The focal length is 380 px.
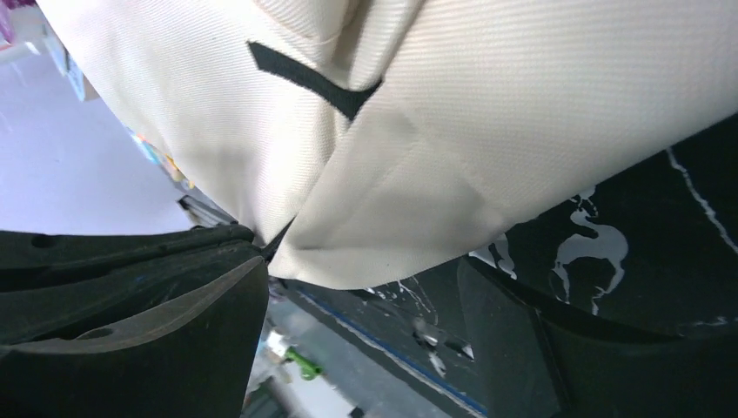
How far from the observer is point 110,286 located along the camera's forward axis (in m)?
0.147

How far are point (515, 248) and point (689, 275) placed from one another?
2.01 inches

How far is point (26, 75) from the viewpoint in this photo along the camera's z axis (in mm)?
591

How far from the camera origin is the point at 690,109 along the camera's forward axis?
0.163 ft

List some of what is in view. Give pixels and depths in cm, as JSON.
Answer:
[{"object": "bag", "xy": [487, 131], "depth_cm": 7.2}]

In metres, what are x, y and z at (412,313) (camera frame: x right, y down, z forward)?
(0.029, 0.067, 0.251)

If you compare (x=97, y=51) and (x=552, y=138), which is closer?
(x=552, y=138)

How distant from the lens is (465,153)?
80 millimetres

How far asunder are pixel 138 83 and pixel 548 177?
8.68 inches

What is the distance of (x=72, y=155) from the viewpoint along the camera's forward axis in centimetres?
64.9

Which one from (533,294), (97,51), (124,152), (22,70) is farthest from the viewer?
(124,152)

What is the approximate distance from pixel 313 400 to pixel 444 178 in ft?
3.194

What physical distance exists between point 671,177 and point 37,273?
0.206 m

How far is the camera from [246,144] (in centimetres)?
16.2

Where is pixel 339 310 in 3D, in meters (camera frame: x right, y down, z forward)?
(-0.032, 0.103, 0.400)

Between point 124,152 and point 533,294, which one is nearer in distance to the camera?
point 533,294

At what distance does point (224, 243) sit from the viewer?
0.177 meters

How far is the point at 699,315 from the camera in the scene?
10.1 centimetres
